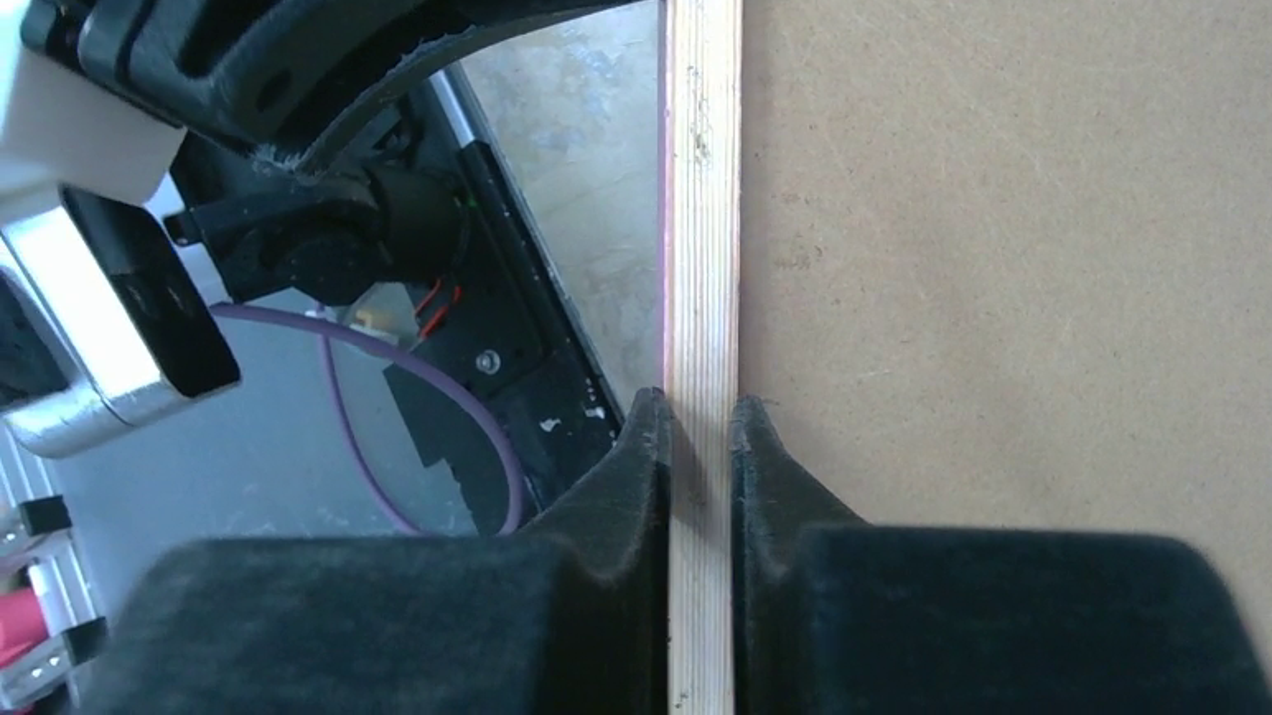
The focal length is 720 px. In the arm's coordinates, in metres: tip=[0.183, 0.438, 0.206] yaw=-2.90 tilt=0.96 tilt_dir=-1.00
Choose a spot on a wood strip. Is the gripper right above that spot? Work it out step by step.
Wood strip: pixel (686, 244)
Where the gripper would land: (704, 404)
Error right in the picture ≈ 0.000 m
Error up in the picture ≈ 0.032 m
Picture right, in the arm's axes = (cos(yaw), sin(yaw)) = (cos(-2.90), sin(-2.90)) = (-0.971, -0.239)
Picture up, in the arm's axes = (-sin(yaw), cos(yaw)) = (0.239, -0.971)
Move = error right × picture right + error up × picture up = 0.000 × (-0.971, -0.239) + 0.032 × (0.239, -0.971) = (0.008, -0.031) m
Goal = tip + move = (0.183, 0.438) + (0.008, -0.031) = (0.191, 0.407) m
Length of the move = √(0.008² + (-0.031)²) = 0.032 m
Lined up (within 0.02 m)? 0.032 ≥ 0.02, so no
